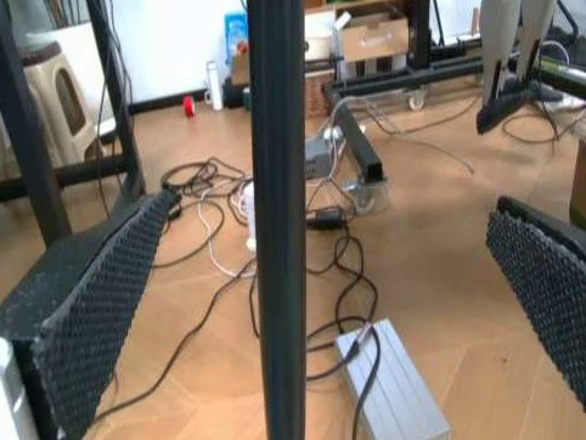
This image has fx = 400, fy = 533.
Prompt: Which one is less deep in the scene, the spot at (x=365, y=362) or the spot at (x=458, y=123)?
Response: The spot at (x=365, y=362)

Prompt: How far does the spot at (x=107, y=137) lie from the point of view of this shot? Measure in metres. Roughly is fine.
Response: 2.2 metres

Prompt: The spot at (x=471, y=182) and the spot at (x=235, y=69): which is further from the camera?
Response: The spot at (x=235, y=69)

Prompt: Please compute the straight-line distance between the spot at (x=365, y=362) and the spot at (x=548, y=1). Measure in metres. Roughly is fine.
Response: 1.1 metres

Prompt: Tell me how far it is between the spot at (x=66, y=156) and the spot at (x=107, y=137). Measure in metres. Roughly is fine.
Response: 0.4 metres

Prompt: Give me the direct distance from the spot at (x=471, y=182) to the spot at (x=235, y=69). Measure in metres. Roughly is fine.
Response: 1.4 metres

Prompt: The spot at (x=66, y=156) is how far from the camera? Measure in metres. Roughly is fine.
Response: 1.8 metres

